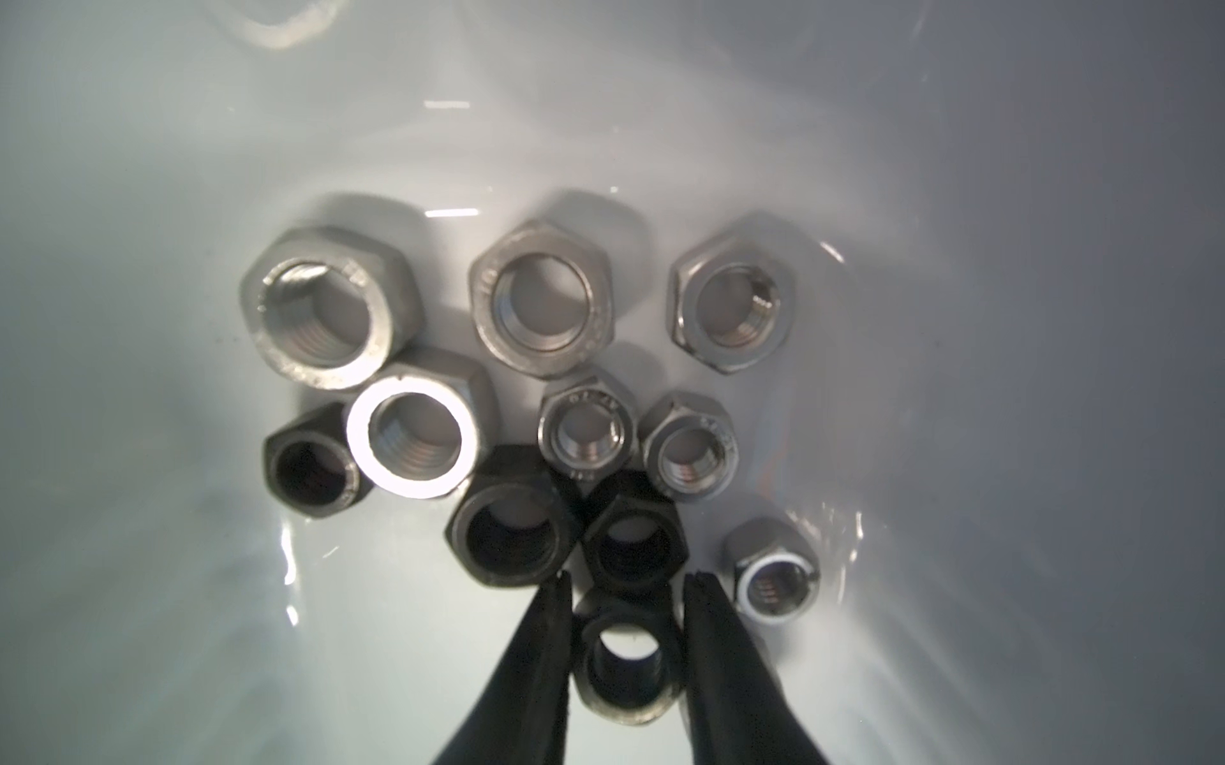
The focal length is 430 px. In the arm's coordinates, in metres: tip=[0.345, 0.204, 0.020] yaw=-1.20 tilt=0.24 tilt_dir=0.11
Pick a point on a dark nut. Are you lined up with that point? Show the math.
Dark nut: pixel (626, 706)
Spot straight below the gripper: (612, 618)
Error right in the image ≈ 0.002 m
Error up in the image ≈ -0.004 m
Image right, in the arm's axes = (cos(yaw), sin(yaw)) = (cos(-1.20), sin(-1.20)) = (0.362, -0.932)
Image up, in the arm's axes = (-sin(yaw), cos(yaw)) = (0.932, 0.362)
Move = error right × image right + error up × image up = 0.002 × (0.362, -0.932) + (-0.004) × (0.932, 0.362) = (-0.003, -0.003) m
New position = tip + move = (0.345, 0.204) + (-0.003, -0.003) = (0.342, 0.201) m
Length of the move = √((-0.003)² + (-0.003)²) = 0.004 m
Lined up (within 0.02 m)? 0.004 < 0.02, so yes
